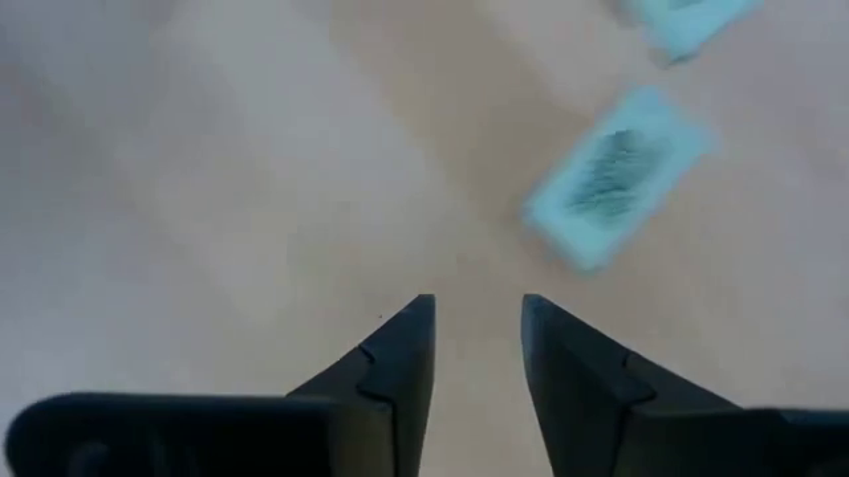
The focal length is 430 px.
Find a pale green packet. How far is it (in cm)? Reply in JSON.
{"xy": [602, 191], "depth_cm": 15.2}
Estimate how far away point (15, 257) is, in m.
0.18
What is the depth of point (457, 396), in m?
0.16
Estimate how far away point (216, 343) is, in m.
0.17
